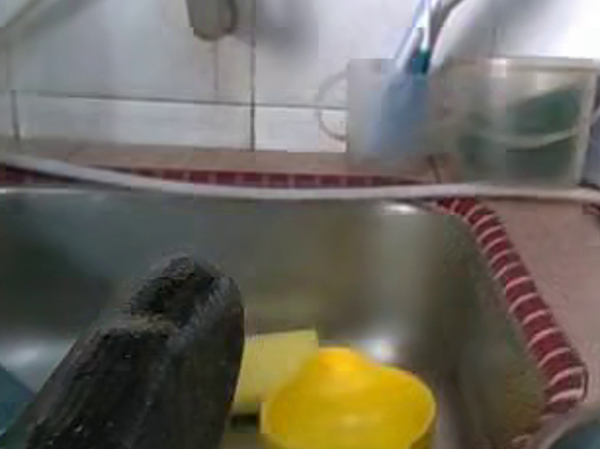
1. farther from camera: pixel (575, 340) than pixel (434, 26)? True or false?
False.
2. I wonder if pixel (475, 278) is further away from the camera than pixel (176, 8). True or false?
False.
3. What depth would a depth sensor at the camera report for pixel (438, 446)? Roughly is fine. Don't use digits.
Four hundred seventy-nine millimetres.
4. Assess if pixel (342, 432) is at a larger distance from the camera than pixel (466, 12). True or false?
False.
